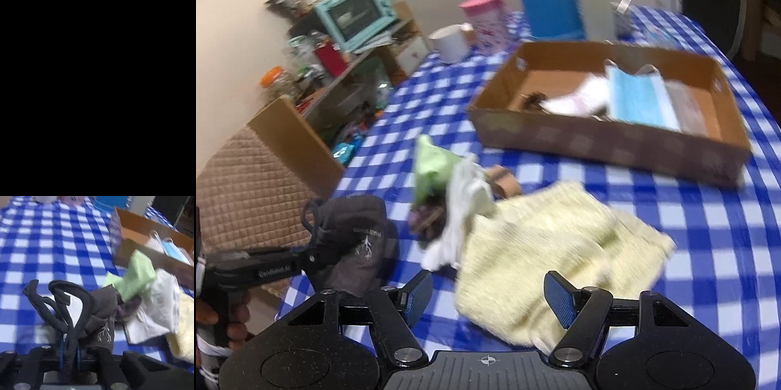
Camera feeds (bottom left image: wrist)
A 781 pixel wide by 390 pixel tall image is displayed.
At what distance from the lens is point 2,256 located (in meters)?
0.289

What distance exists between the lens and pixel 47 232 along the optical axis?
0.381m

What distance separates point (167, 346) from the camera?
0.263 meters

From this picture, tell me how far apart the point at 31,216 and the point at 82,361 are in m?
0.455

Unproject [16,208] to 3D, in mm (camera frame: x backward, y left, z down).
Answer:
(-420, 239, -268)

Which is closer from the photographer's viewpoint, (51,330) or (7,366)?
(7,366)

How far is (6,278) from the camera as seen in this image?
25.7 centimetres

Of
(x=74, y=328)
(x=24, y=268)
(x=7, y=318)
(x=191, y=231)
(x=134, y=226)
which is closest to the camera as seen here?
(x=74, y=328)

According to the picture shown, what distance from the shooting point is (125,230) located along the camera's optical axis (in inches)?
19.64

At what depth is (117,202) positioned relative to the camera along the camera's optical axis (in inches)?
21.99

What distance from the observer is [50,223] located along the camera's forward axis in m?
0.413

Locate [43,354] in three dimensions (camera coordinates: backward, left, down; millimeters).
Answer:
(-92, 32, 38)

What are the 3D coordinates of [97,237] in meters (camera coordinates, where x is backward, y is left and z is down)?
(-0.423, -0.003, -0.145)

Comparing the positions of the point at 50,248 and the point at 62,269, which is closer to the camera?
the point at 62,269

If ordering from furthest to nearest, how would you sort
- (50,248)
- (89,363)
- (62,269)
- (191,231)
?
1. (191,231)
2. (50,248)
3. (62,269)
4. (89,363)

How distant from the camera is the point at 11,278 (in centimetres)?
26.0

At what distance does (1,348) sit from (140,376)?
7.34 inches

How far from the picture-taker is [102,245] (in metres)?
0.405

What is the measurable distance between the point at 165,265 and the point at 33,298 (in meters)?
0.319

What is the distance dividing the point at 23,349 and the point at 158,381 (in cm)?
18.2

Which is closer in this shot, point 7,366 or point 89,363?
point 7,366

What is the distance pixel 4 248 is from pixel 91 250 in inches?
7.68

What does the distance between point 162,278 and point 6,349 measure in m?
0.254
